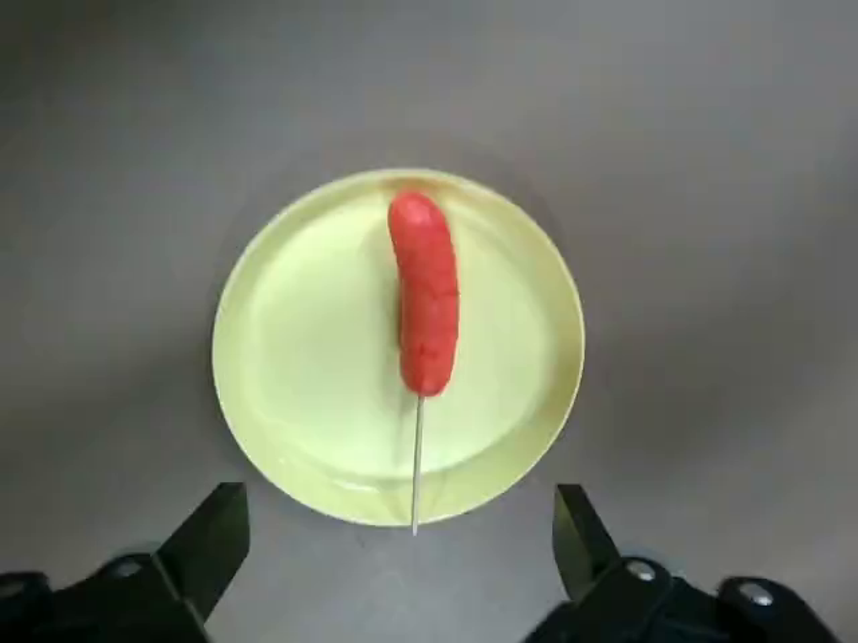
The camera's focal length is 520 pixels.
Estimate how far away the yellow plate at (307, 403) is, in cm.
25.9
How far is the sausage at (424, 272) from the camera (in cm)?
24.8
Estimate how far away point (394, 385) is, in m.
0.28
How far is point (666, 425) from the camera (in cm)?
30.9
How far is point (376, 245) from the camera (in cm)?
25.5
